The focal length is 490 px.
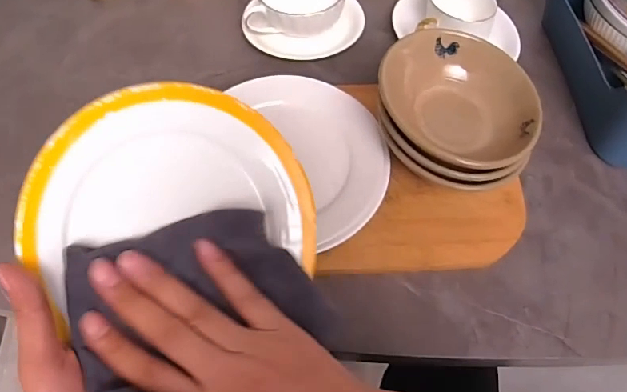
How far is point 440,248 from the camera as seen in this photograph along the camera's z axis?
0.393 meters

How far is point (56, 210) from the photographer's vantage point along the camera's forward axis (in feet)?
0.800

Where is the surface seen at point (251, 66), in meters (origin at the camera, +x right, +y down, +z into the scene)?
(-0.062, -0.138, 0.510)

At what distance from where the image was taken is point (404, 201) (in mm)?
408

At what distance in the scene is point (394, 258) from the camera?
0.390 m

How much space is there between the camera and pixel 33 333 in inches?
8.31

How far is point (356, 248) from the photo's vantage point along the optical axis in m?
0.391

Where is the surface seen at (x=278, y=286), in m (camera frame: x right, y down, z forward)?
(-0.021, 0.054, 0.294)

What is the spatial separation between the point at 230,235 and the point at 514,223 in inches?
10.06

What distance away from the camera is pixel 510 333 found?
0.372 metres

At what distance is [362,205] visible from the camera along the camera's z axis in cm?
39.4

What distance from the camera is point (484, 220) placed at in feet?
1.323

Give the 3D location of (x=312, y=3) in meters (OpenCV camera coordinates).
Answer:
(0.005, -0.192, 0.473)

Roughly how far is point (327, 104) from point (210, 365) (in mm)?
246
